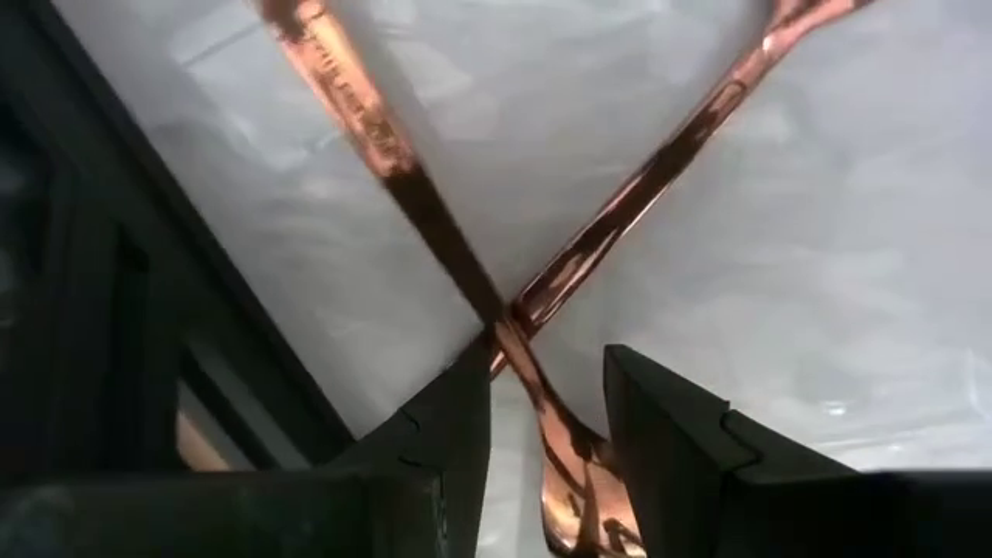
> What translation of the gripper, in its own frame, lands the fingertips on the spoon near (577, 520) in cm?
Right: 1.0cm; down: 4.7cm; forward: 0.5cm.
